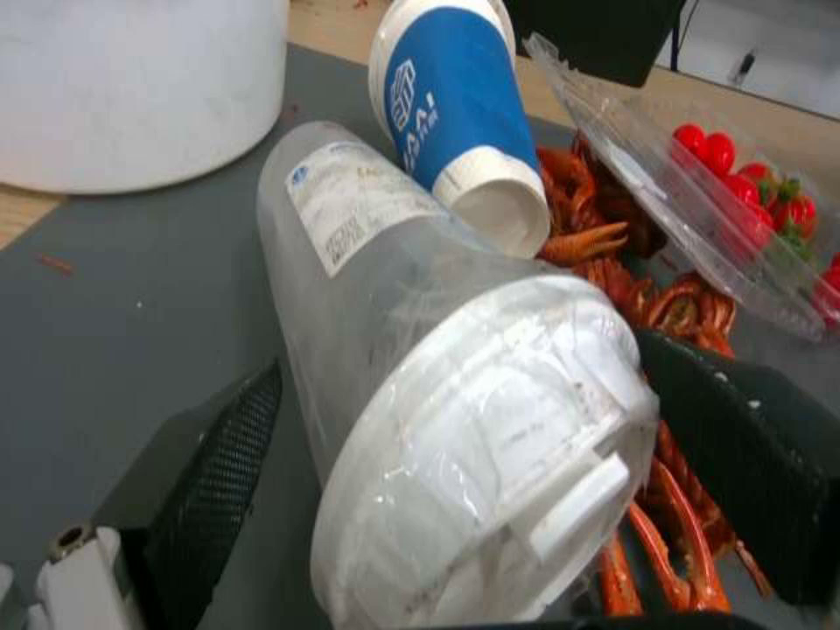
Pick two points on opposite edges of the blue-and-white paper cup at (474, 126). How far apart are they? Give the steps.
Real size: about 6.9 cm
Opposite edges: (394, 142), (525, 116)
Size in the image = sqrt((525 - 394)^2 + (142 - 116)^2) = 134 px
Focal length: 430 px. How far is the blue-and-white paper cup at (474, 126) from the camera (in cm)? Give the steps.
Distance from the camera = focal length * real size / size in the image = 430 * 6.9 / 134 = 22.1 cm
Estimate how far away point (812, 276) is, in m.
0.238
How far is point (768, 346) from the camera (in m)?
0.231
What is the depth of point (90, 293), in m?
0.185
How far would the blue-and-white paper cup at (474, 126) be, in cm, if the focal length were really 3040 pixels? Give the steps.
Distance from the camera = focal length * real size / size in the image = 3040 * 6.9 / 134 = 156.5 cm
